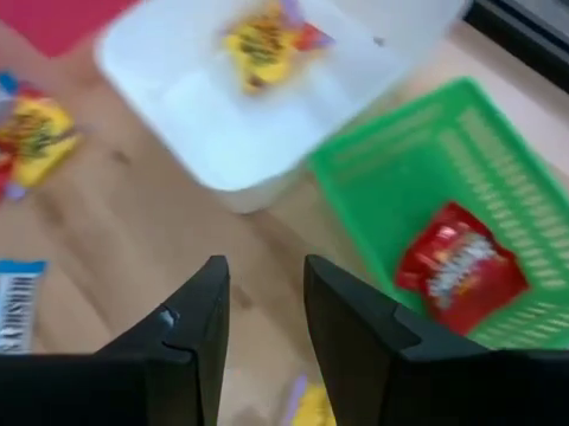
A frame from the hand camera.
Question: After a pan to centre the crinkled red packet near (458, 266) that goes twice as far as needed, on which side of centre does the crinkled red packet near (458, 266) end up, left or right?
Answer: Left.

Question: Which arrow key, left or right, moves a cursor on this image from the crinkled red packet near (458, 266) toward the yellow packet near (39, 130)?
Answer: Left.

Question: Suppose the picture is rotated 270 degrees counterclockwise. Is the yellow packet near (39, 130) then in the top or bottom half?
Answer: Top.

